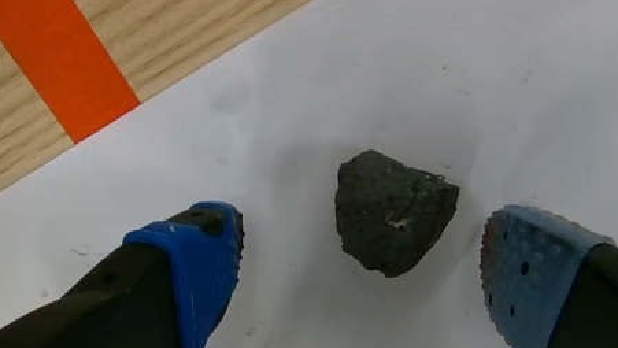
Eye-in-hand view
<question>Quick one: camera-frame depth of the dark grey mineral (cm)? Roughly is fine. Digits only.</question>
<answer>10</answer>
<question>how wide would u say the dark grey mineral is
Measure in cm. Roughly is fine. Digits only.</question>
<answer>2</answer>
